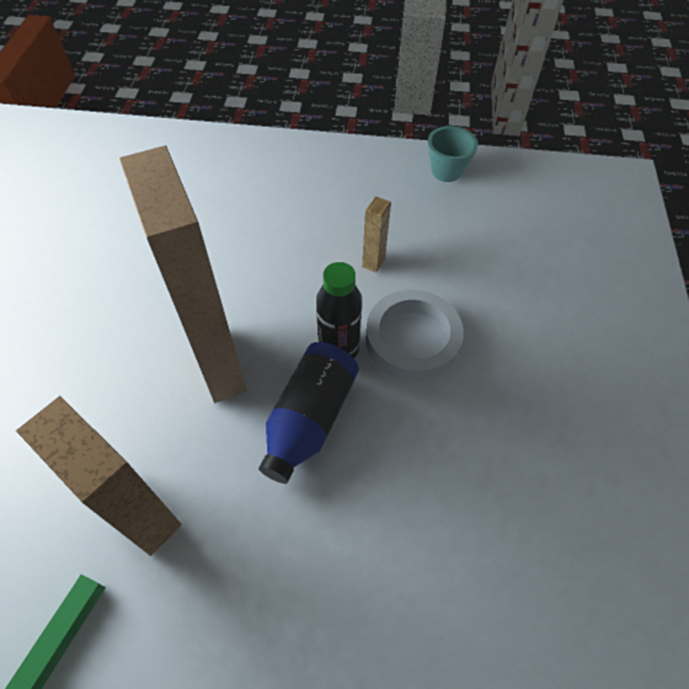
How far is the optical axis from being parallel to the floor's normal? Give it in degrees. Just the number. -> 32
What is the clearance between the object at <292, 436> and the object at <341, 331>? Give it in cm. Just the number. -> 1
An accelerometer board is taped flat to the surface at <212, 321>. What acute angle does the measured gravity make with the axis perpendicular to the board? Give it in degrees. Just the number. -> 90
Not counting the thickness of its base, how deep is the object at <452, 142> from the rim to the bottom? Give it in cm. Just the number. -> 5
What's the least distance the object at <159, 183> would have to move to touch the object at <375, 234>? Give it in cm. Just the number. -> 18
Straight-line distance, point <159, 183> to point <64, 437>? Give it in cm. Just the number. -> 19
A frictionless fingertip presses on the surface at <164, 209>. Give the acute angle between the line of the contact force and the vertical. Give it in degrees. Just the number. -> 0
